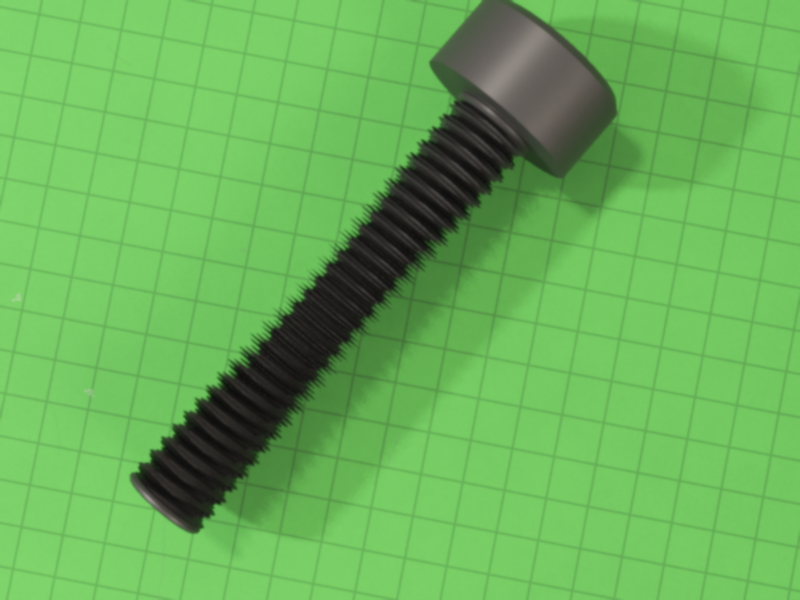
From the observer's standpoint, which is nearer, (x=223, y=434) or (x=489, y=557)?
(x=223, y=434)

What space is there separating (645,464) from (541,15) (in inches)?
4.09

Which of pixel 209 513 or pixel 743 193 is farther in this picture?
pixel 743 193

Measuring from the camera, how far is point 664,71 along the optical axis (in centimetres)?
36.1

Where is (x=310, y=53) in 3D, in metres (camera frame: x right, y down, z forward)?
(-0.020, -0.056, 0.361)

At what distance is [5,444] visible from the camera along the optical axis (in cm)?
35.8

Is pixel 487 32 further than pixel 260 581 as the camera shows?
No

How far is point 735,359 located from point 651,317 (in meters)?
0.021

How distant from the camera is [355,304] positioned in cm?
33.4

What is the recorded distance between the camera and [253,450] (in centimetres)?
33.5

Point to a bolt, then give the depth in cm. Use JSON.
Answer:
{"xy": [490, 124], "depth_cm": 33.5}

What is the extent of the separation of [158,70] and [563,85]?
3.77 inches

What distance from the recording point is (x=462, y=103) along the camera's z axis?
13.41 inches

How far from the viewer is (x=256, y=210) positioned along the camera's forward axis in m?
0.360

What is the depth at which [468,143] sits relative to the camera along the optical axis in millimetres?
334

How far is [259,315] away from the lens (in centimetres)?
35.9

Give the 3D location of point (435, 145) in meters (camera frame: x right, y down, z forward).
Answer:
(0.007, -0.033, 0.337)

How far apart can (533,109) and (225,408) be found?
0.291 feet
